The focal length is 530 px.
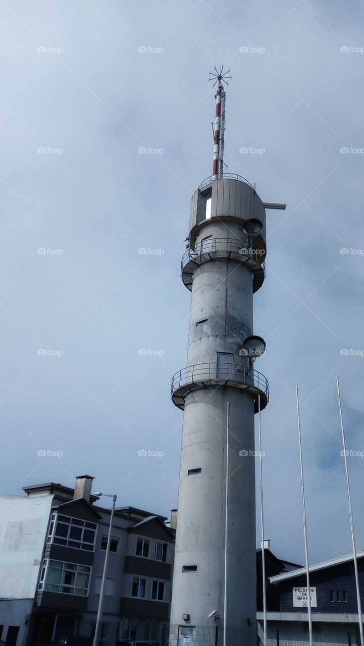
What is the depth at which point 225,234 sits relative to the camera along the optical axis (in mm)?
36875

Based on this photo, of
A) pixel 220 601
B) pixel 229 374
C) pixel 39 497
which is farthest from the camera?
pixel 39 497

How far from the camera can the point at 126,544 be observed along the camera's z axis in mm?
43531

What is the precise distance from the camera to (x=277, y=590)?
38.6 meters

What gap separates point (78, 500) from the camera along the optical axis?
40.0 meters

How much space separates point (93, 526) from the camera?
134 feet

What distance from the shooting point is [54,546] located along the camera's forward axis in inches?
1474

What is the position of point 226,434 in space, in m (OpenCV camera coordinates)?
(2.59, 6.41, 30.72)

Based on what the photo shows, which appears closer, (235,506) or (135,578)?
(235,506)

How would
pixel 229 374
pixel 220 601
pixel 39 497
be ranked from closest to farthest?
1. pixel 220 601
2. pixel 229 374
3. pixel 39 497

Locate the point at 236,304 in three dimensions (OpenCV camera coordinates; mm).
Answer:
(3511, -1230, 34656)

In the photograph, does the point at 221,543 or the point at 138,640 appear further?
the point at 138,640

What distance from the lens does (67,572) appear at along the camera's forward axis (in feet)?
124

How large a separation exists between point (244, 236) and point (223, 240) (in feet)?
5.61

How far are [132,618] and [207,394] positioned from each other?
2195 centimetres

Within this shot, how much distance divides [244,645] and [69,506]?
56.1 ft

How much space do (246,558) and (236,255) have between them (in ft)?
60.9

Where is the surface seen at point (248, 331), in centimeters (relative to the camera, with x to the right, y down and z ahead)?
(427, 57, 3441)

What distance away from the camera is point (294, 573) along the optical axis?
123 ft

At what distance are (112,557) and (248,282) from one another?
78.9ft

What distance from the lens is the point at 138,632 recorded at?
41.9m

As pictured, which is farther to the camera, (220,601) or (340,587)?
(340,587)

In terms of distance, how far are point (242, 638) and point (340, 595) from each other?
35.6 feet
